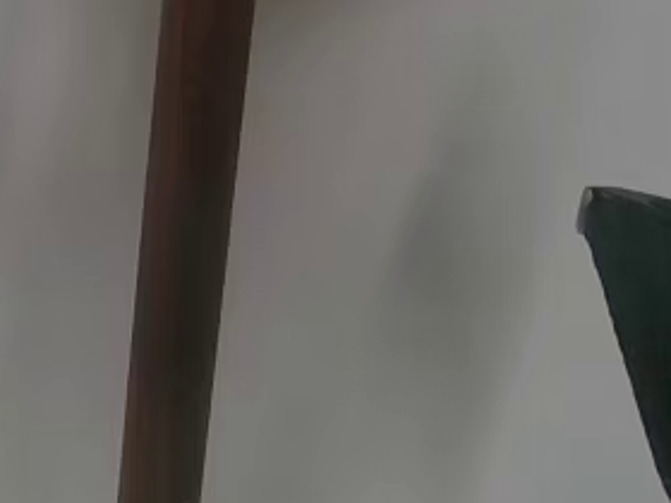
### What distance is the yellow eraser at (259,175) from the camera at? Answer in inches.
no yellow eraser in view

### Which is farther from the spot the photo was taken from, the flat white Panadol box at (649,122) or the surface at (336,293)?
flat white Panadol box not visible

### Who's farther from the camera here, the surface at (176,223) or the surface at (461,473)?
the surface at (461,473)

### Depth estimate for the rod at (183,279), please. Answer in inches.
4.8 inches

